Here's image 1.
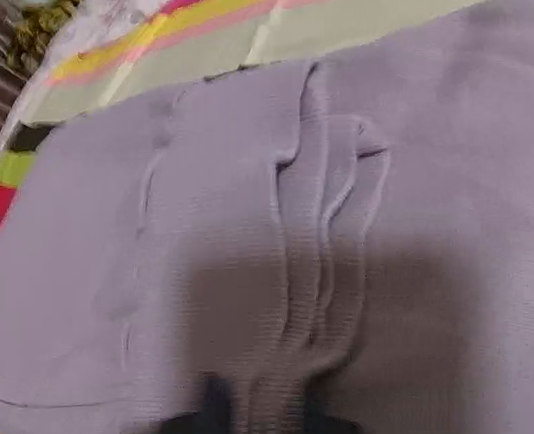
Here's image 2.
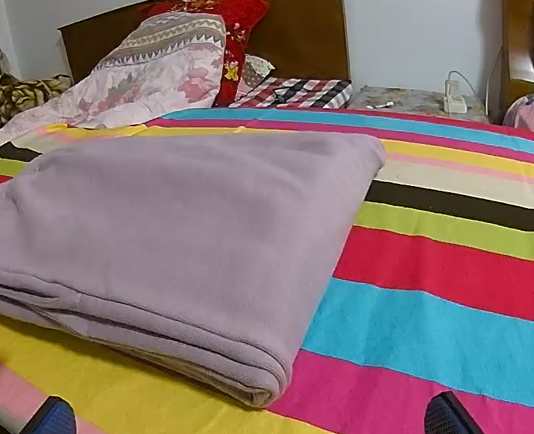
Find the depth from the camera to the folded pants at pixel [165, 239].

23.2 cm

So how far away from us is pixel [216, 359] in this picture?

17.5 cm

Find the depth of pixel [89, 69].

206.4 cm

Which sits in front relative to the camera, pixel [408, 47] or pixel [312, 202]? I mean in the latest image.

pixel [312, 202]

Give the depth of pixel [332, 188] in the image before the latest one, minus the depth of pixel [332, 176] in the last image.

-16.2 cm

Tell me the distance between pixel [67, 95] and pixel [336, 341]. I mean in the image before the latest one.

38.2 cm

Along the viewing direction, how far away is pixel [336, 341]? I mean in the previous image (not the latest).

11.6 cm

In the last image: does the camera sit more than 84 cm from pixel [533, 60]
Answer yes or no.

yes

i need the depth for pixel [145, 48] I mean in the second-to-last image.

32.0 cm

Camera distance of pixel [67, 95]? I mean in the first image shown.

38.4 cm

